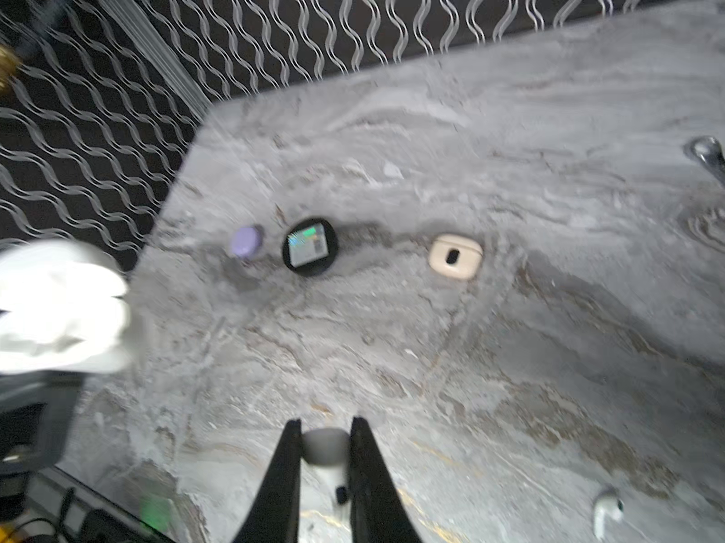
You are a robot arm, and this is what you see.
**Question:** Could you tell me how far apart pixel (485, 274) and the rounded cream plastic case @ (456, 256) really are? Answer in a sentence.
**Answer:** The real-world distance between pixel (485, 274) and the rounded cream plastic case @ (456, 256) is approximately 4.0 centimeters.

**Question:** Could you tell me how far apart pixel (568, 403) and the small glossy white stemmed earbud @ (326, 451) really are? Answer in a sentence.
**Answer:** The real-world distance between pixel (568, 403) and the small glossy white stemmed earbud @ (326, 451) is approximately 30.5 centimeters.

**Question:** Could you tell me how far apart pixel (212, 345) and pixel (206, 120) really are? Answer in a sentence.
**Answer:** The real-world distance between pixel (212, 345) and pixel (206, 120) is approximately 52.3 centimeters.

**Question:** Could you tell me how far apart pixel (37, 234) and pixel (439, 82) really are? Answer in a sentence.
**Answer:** The real-world distance between pixel (37, 234) and pixel (439, 82) is approximately 69.8 centimeters.

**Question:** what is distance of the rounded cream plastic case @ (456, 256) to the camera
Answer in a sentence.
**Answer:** From the lens, the rounded cream plastic case @ (456, 256) is about 35.7 centimeters away.

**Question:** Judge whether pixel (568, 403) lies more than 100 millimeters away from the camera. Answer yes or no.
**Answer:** Yes

